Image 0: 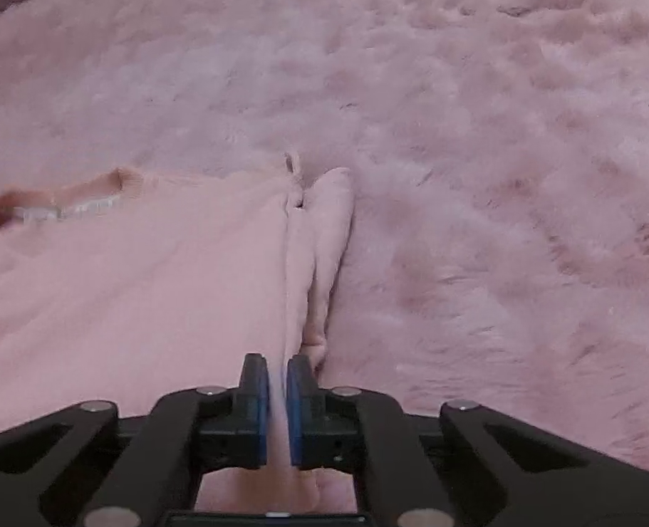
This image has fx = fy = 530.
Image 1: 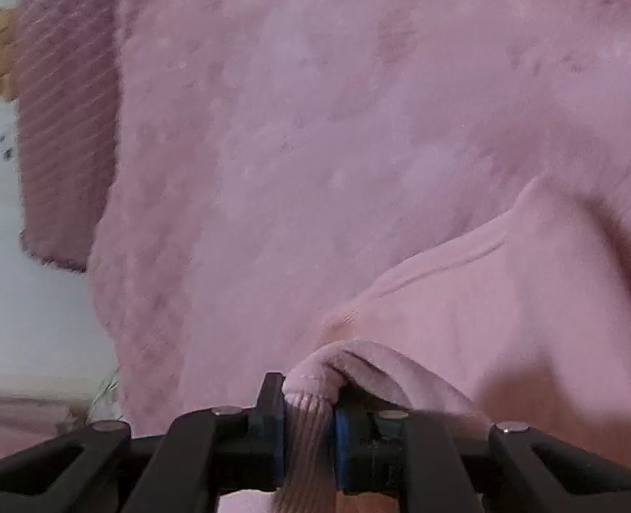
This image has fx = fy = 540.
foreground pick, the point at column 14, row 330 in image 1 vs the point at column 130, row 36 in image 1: the point at column 130, row 36 in image 1
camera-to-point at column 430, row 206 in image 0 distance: 12.7 inches
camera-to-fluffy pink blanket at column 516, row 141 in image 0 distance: 14.2 inches
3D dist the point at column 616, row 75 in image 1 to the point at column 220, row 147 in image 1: 26.8 inches
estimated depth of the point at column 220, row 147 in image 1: 31.7 inches
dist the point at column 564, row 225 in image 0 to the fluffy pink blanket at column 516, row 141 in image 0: 4.0 inches
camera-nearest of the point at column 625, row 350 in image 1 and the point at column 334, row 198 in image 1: the point at column 625, row 350 in image 1
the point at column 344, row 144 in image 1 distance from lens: 17.0 inches
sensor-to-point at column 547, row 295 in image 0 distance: 9.7 inches
